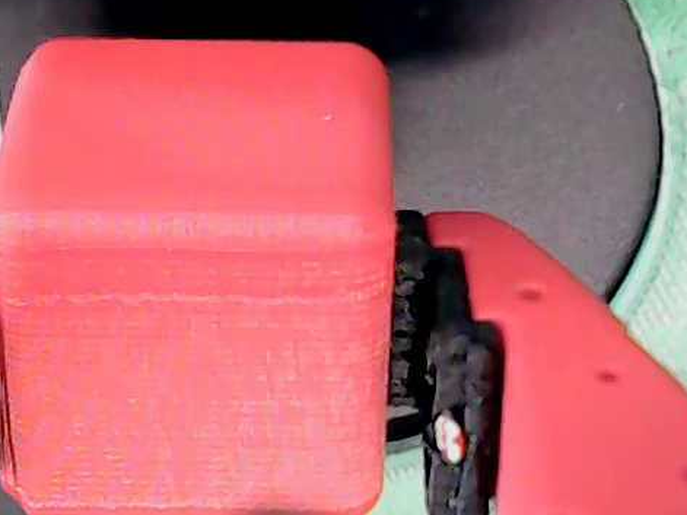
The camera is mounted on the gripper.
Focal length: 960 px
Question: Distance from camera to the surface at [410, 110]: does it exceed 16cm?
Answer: No.

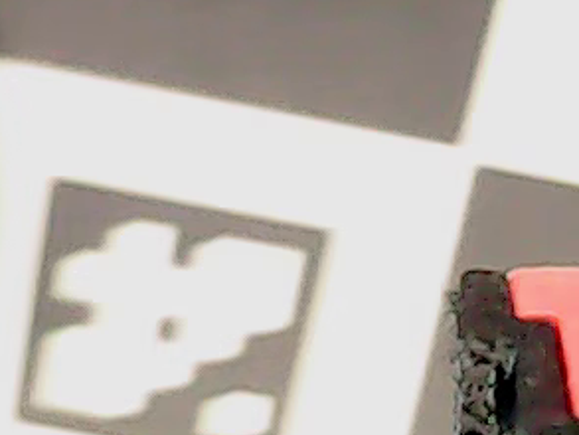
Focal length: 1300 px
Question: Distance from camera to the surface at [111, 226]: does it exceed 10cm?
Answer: Yes.

